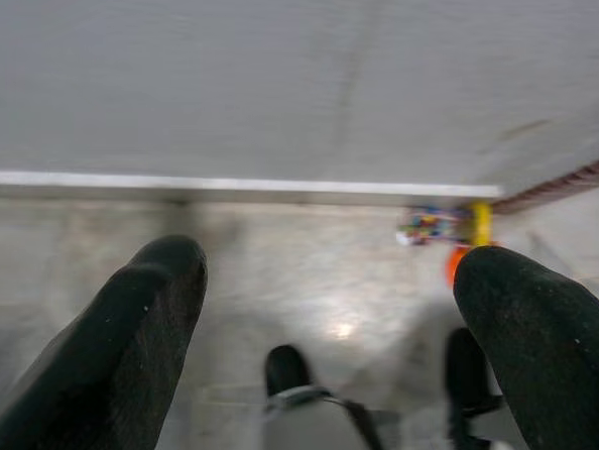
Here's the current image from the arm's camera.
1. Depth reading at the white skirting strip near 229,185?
0.602 meters
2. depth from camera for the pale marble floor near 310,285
0.671 meters
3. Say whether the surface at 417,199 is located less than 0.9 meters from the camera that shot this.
yep
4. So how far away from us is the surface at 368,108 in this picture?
0.366 meters
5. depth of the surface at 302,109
0.369 meters
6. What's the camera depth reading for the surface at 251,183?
0.601 meters
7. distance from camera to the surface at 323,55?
0.289 meters
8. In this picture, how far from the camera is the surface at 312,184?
0.605 meters
